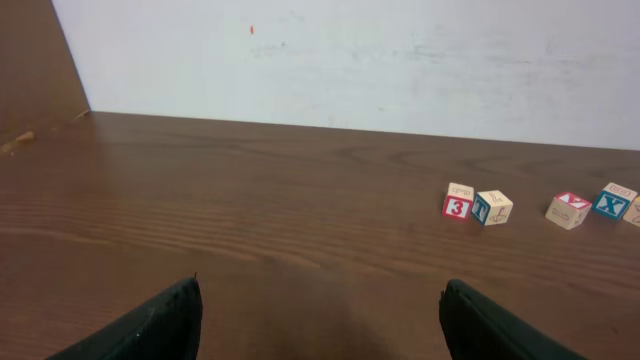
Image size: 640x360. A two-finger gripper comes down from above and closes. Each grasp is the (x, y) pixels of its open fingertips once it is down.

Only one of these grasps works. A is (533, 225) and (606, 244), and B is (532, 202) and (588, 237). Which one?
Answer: B

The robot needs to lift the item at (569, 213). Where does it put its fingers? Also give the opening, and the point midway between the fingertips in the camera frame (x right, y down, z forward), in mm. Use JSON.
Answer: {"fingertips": [[532, 208], [599, 225]], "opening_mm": 70, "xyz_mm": [292, 43, 387]}

